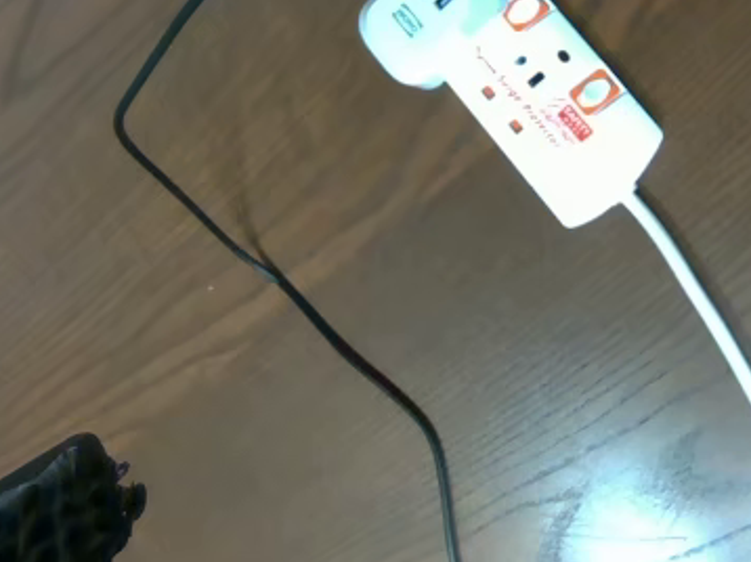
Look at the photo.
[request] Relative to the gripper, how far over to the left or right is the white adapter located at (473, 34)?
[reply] Right by 0.017 meters.
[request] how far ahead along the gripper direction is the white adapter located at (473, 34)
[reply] ~0.253 meters.
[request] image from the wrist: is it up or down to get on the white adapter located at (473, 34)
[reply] Up.
